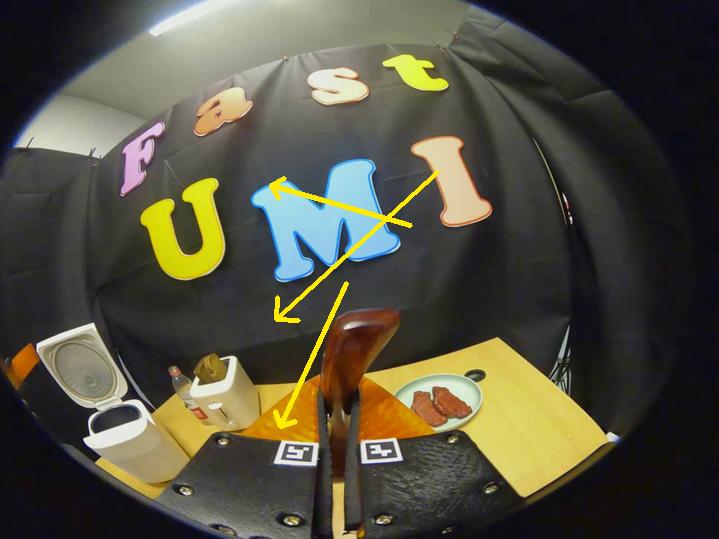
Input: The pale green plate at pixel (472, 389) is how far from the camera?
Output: 16.9 inches
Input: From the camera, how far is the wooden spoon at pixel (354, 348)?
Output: 3.4 inches
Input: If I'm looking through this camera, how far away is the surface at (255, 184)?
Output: 24.7 inches
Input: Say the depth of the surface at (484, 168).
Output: 24.2 inches
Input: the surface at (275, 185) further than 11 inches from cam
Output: Yes
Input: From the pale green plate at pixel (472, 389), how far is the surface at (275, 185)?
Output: 30.9 inches
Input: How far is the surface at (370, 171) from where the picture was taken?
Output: 24.9 inches
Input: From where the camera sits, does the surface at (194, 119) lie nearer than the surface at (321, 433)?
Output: No
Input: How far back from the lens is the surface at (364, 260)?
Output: 25.9 inches
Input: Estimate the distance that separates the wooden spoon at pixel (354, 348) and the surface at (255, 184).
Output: 27.5 inches
